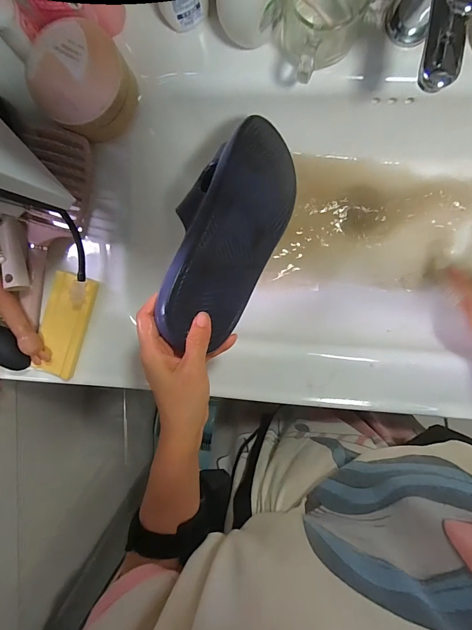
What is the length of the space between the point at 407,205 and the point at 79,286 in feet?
1.532

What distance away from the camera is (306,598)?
202 millimetres

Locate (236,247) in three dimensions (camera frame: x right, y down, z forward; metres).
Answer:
(0.001, -0.071, 0.348)

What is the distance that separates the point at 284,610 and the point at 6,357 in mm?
410

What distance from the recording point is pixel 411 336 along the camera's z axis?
467 mm

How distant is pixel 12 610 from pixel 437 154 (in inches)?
39.18

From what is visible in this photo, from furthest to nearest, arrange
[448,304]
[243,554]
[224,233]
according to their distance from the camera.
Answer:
[448,304] → [224,233] → [243,554]

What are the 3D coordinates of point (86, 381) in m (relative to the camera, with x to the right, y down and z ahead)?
(-0.199, 0.088, 0.446)

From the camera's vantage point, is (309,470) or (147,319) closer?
(147,319)

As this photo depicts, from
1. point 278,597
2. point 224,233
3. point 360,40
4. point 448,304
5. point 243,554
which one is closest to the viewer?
point 278,597

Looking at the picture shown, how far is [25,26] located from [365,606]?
57.4 cm

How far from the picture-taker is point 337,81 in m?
0.396

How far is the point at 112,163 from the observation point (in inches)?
16.45

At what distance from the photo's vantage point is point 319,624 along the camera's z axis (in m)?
0.185

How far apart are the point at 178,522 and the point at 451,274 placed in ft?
1.586

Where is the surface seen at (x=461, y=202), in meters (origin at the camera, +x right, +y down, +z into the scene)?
(0.331, -0.165, 0.492)

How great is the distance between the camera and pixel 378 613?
185 mm

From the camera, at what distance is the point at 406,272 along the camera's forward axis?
50.6cm

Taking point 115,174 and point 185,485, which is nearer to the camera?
point 185,485

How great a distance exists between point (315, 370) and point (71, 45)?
457 mm

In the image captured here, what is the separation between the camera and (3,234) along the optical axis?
38.1cm

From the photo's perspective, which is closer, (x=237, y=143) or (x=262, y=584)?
(x=262, y=584)

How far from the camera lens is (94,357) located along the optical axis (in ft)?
1.468
